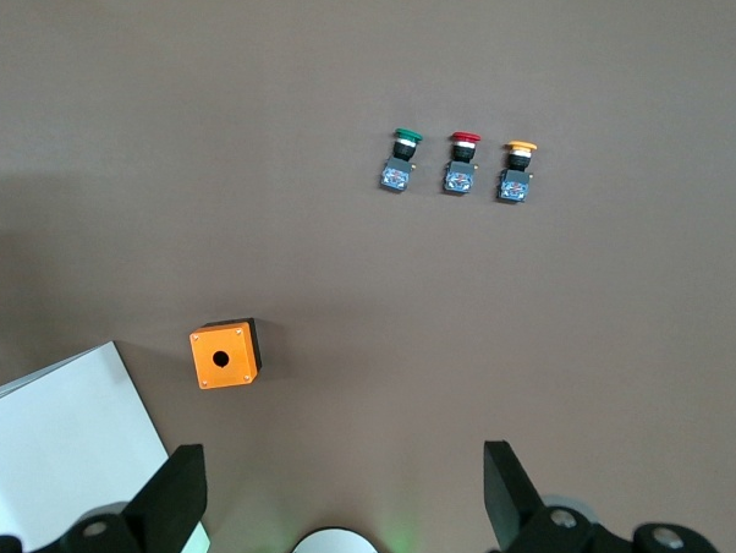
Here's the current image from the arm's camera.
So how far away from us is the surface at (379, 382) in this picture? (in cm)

In this image, the depth of the surface at (379, 382) is roughly 70.3 centimetres.

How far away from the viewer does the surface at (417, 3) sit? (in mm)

The camera is separated from the surface at (417, 3) by 626 millimetres.

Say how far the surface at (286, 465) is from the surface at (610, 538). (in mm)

Measured in 3D, the distance from the surface at (286, 465) to the surface at (610, 538) is 684 millimetres.

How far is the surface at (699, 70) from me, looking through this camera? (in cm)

The surface at (699, 70) lies at roughly 63.2 centimetres from the camera.

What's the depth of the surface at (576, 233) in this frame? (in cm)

The distance between the lens and the surface at (576, 233) is 66.7 centimetres.

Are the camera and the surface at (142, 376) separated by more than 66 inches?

No.

